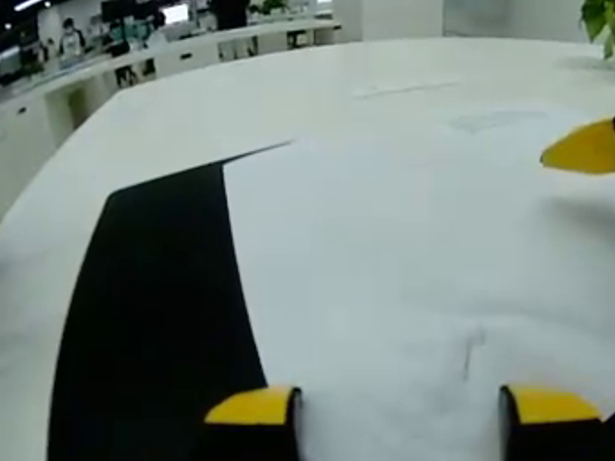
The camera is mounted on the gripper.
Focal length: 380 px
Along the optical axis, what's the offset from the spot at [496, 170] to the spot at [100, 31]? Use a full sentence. The distance from the camera to the spot at [100, 31] exceeds that to the spot at [496, 170] by 413.8 cm.
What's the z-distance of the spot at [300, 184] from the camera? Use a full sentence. The spot at [300, 184] has a depth from the camera of 26.0 cm.
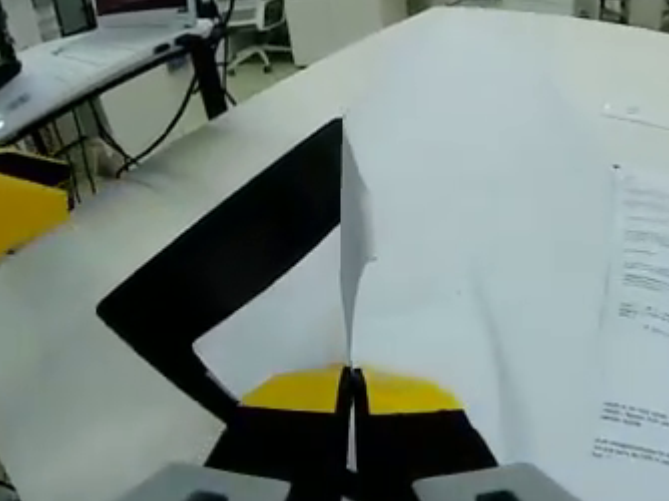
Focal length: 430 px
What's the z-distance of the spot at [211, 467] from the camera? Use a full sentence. The spot at [211, 467] has a depth from the camera of 6.6 cm.
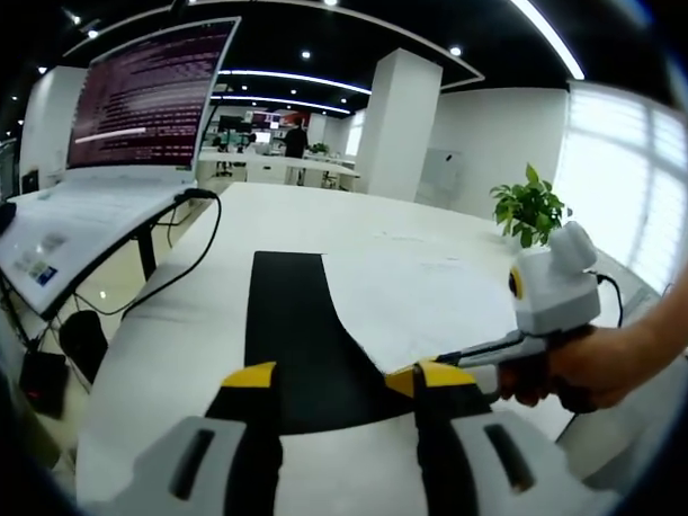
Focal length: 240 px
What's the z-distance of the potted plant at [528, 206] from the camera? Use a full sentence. The potted plant at [528, 206] has a depth from the camera of 74.0 cm.
